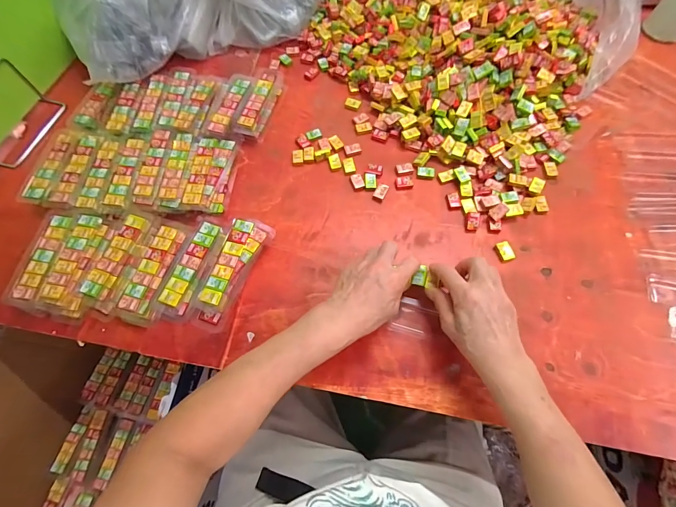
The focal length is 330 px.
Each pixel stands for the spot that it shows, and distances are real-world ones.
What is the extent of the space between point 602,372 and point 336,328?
1.078 feet

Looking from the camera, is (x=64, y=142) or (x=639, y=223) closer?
(x=639, y=223)

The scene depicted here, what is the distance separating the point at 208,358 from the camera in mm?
424

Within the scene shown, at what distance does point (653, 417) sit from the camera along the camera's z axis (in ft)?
1.25

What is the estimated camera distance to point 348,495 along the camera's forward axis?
334 mm

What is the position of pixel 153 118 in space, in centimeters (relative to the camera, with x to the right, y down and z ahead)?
(-30.2, -22.1, 54.6)

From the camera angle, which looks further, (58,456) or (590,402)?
(58,456)

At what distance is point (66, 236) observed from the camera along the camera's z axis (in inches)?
18.31

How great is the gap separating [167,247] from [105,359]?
0.44 metres

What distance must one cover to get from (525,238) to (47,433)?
93.9 cm

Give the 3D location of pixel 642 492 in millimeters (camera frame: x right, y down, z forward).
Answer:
(490, 384, 538)

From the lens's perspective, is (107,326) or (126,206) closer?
(107,326)

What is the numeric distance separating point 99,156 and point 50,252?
0.16m

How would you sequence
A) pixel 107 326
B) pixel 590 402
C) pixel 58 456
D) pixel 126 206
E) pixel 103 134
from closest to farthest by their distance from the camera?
pixel 590 402 < pixel 107 326 < pixel 126 206 < pixel 103 134 < pixel 58 456

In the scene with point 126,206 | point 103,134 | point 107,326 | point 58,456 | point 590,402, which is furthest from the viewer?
point 58,456

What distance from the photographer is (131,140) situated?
1.731 feet

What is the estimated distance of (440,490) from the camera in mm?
461

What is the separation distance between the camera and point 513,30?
524mm

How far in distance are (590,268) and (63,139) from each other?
31.85 inches

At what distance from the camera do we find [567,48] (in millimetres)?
523

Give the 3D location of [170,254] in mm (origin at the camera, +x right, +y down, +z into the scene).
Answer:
(-227, 2, 454)

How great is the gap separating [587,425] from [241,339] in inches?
16.51

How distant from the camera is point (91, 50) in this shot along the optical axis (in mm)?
516
